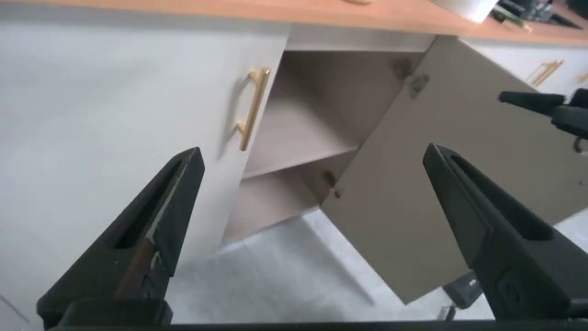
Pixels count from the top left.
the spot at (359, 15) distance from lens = 0.38 meters.
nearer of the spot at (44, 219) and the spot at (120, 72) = The spot at (120, 72).
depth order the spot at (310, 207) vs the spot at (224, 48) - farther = The spot at (310, 207).
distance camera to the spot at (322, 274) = 0.99 meters.
